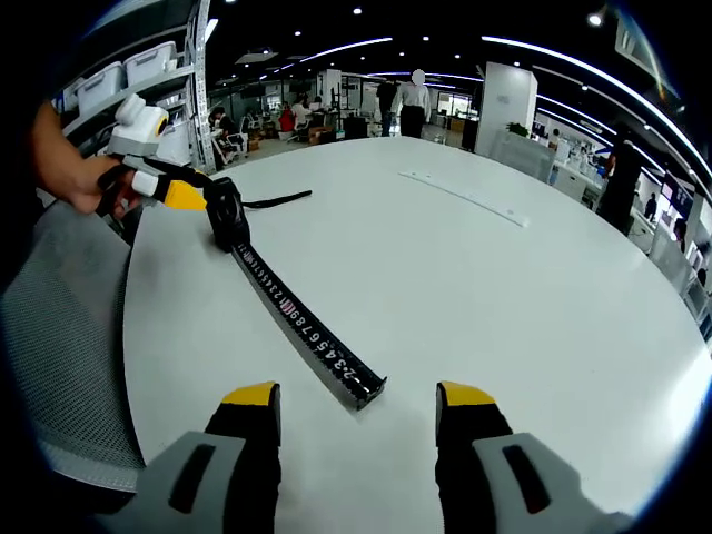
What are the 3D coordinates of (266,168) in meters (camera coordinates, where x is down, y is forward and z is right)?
(-0.286, 0.551, -0.249)

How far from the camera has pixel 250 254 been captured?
24.7 centimetres

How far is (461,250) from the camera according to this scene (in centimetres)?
27.5

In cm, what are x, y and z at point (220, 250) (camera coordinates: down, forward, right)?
(-3.2, 26.8, -18.1)

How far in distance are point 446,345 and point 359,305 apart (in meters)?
0.083

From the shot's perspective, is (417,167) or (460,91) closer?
(417,167)

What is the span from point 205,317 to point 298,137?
5024 millimetres

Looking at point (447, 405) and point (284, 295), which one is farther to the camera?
point (284, 295)

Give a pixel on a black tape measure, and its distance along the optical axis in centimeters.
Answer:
(225,215), 23.9 centimeters

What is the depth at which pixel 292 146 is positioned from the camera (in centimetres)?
390.5

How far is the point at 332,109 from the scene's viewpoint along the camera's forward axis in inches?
164.87

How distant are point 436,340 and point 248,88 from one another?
683.7cm

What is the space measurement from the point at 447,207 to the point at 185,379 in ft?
1.391

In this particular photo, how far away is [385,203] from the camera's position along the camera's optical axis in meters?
0.368

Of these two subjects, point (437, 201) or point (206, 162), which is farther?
point (206, 162)

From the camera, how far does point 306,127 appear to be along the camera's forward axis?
4021mm

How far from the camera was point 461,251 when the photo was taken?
0.272 m

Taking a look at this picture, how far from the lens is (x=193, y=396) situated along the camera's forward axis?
0.130 metres
